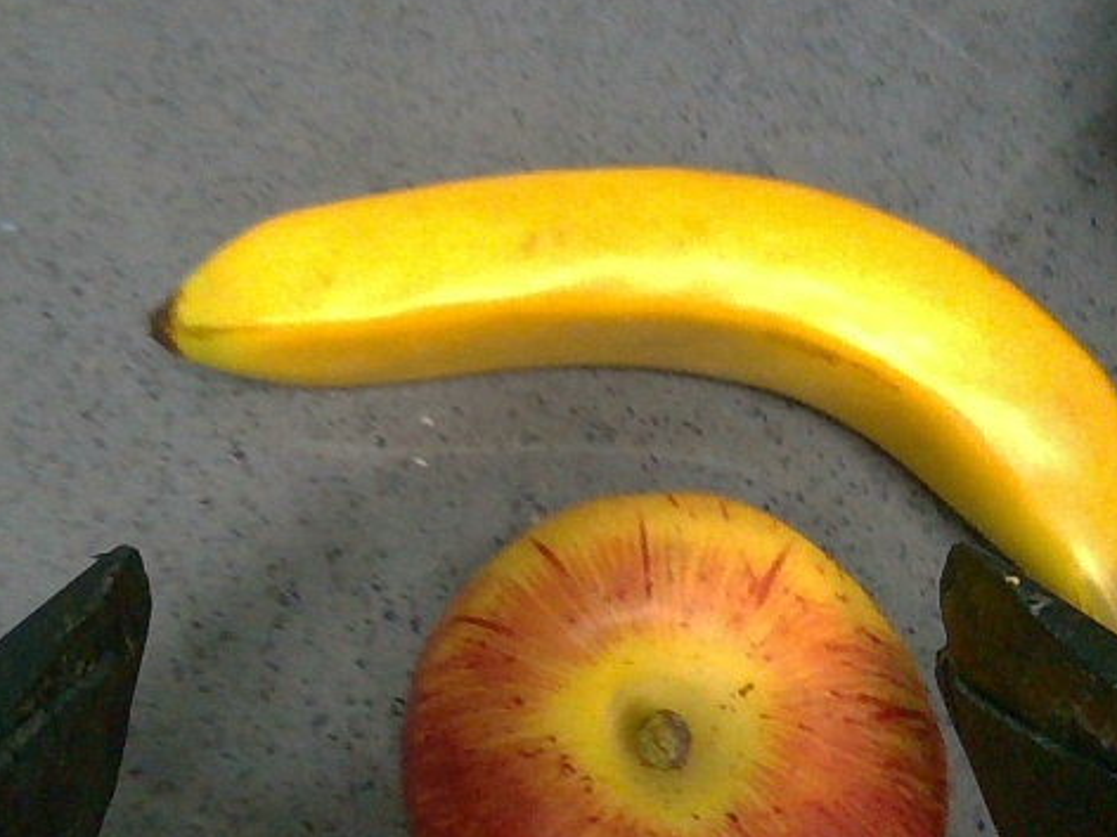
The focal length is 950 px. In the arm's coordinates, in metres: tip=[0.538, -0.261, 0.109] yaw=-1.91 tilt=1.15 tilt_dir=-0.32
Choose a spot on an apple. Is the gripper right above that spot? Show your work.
Apple: at (668, 715)
Where the gripper would land: (519, 617)
Gap right in the image ≈ 0.017 m
Gap up in the image ≈ -0.012 m
Image right, in the arm's axes = (cos(yaw), sin(yaw)) = (cos(-1.91), sin(-1.91)) = (-0.333, -0.943)
Image up, in the arm's axes = (-sin(yaw), cos(yaw)) = (0.943, -0.333)
Move = gap right × image right + gap up × image up = 0.017 × (-0.333, -0.943) + (-0.012) × (0.943, -0.333) = (-0.017, -0.012) m
Target = tip + move = (0.538, -0.261) + (-0.017, -0.012) = (0.521, -0.273) m
Distance to move = √((-0.017)² + (-0.012)²) = 0.021 m
Lined up (within 0.02 m)? 0.021 ≥ 0.02, so no
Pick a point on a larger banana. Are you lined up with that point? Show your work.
Larger banana: at (801, 292)
Where the gripper would land: (519, 617)
Gap right in the image ≈ 0.056 m
Gap up in the image ≈ 0.071 m
Image right, in the arm's axes = (cos(yaw), sin(yaw)) = (cos(-1.91), sin(-1.91)) = (-0.333, -0.943)
Image up, in the arm's axes = (-sin(yaw), cos(yaw)) = (0.943, -0.333)
Move = gap right × image right + gap up × image up = 0.056 × (-0.333, -0.943) + 0.071 × (0.943, -0.333) = (0.048, -0.076) m
Target = tip + move = (0.538, -0.261) + (0.048, -0.076) = (0.586, -0.337) m
Distance to move = √(0.048² + (-0.076)²) = 0.090 m
Lined up (within 0.02 m)? 0.090 ≥ 0.02, so no
